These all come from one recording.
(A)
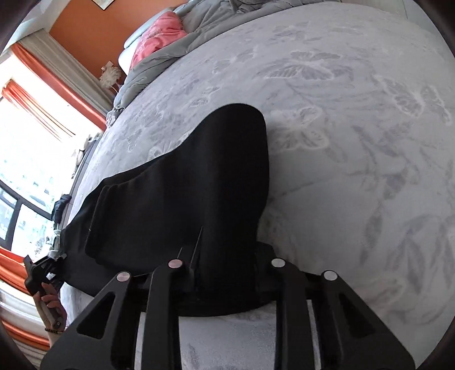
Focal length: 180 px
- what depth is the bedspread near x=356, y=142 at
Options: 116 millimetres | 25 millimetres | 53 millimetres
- 116 millimetres
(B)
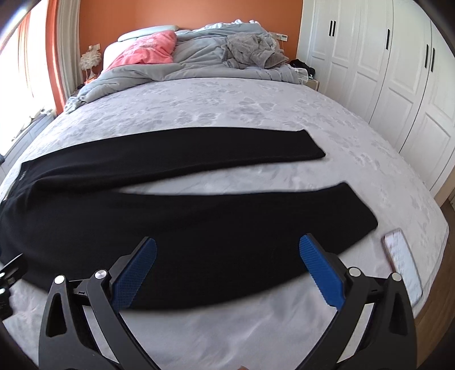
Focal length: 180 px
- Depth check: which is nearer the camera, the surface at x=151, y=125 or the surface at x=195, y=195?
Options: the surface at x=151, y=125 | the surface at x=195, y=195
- the surface at x=195, y=195
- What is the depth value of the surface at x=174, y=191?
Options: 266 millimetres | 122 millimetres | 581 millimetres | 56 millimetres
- 266 millimetres
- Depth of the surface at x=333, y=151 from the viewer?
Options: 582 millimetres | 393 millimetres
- 393 millimetres
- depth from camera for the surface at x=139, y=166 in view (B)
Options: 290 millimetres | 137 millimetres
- 290 millimetres
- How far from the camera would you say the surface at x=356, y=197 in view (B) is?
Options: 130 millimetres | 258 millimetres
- 258 millimetres
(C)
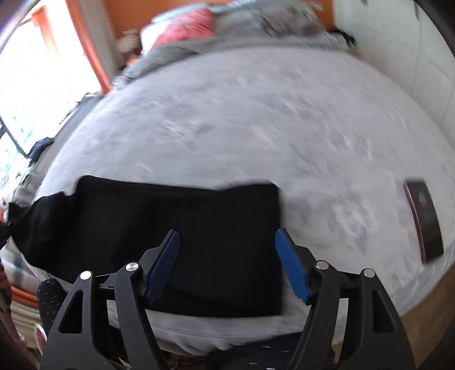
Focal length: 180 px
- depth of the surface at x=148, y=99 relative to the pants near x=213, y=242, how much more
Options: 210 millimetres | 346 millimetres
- 346 millimetres
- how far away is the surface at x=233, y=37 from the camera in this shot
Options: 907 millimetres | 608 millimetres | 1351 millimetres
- 907 millimetres
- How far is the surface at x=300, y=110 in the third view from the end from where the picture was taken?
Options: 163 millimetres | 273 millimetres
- 163 millimetres
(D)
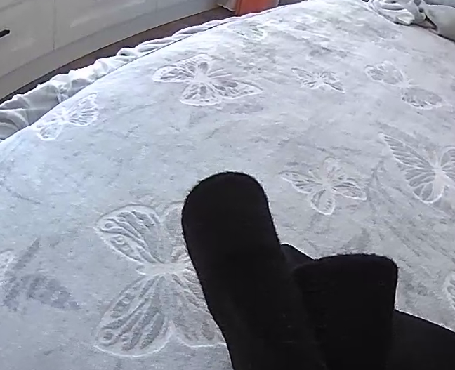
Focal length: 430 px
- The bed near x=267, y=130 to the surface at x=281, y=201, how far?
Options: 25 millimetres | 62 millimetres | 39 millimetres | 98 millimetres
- 98 millimetres
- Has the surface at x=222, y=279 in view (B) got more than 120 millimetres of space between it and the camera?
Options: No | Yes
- Yes
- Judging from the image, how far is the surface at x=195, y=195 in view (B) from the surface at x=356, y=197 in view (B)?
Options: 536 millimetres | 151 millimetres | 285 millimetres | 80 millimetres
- 285 millimetres
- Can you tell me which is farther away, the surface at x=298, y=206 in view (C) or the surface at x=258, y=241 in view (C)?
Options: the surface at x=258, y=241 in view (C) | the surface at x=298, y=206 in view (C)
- the surface at x=298, y=206 in view (C)
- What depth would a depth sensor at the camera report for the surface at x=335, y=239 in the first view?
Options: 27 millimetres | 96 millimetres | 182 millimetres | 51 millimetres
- 96 millimetres
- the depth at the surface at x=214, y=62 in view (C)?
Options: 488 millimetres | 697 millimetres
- 697 millimetres
